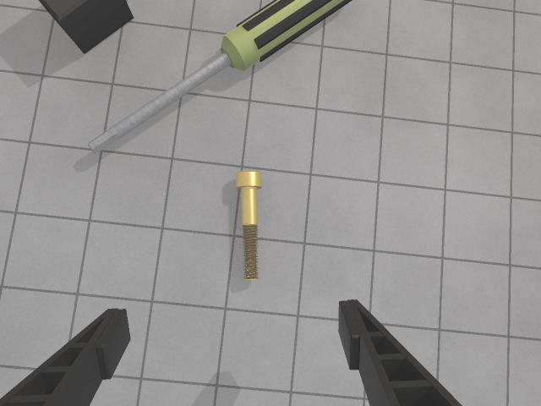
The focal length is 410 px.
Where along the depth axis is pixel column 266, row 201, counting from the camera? Around 15.4 centimeters.
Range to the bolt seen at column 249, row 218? Around 14.5 centimeters.
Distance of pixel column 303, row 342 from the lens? Around 14.8 centimeters.
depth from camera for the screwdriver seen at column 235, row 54 Around 14.8 centimeters.
